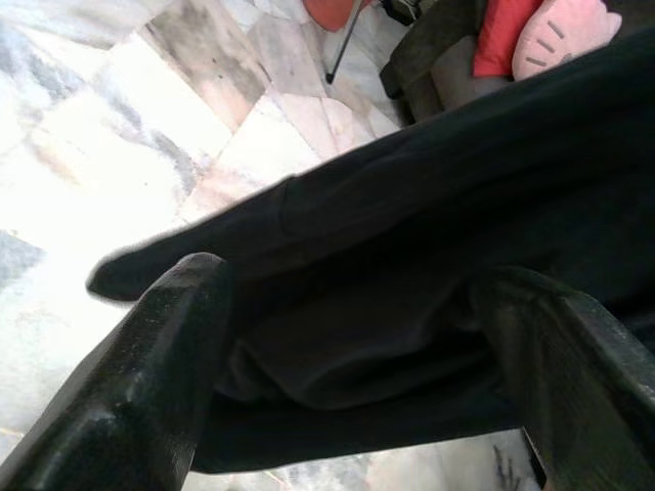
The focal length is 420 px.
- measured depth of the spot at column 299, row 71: 1.30 m.
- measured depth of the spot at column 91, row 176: 0.75 m.
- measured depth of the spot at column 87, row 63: 0.82 m.
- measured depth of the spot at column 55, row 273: 0.66 m.
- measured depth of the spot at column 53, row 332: 0.63 m.
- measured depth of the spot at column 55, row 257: 0.67 m.
